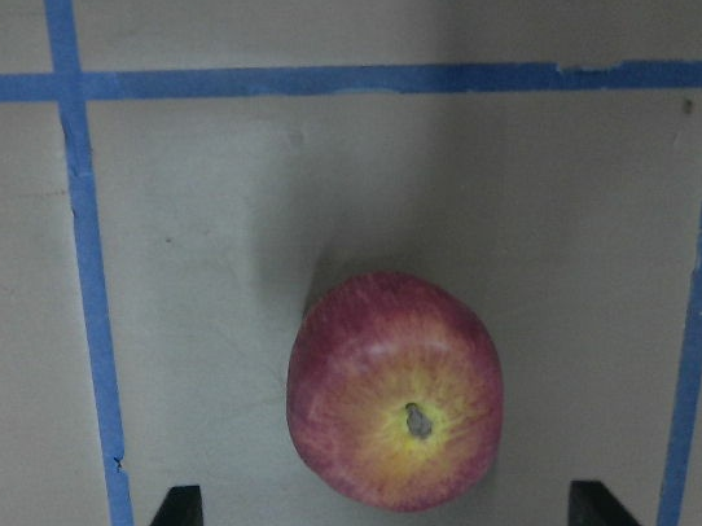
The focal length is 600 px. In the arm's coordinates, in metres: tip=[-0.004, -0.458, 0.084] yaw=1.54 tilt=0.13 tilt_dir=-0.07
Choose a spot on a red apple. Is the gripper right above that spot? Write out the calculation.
Red apple: at (393, 407)
Spot straight below the gripper: (376, 446)
Error right in the image ≈ 0.006 m
Error up in the image ≈ 0.013 m
Image right, in the arm's axes = (cos(yaw), sin(yaw)) = (cos(1.54), sin(1.54)) = (0.031, 1.000)
Image up, in the arm's axes = (-sin(yaw), cos(yaw)) = (-1.000, 0.031)
Move = error right × image right + error up × image up = 0.006 × (0.031, 1.000) + 0.013 × (-1.000, 0.031) = (-0.013, 0.006) m
Target = tip + move = (-0.004, -0.458) + (-0.013, 0.006) = (-0.017, -0.452) m
Length of the move = √((-0.013)² + 0.006²) = 0.014 m
Lined up (within 0.02 m)? 0.014 < 0.02, so yes
